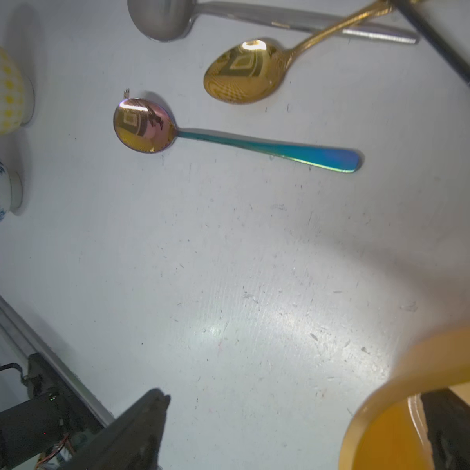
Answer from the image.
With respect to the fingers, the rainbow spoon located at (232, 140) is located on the left.
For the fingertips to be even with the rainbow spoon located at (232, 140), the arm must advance 13.3cm.
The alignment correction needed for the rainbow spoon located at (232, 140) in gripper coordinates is 3.4cm left and 6.6cm up.
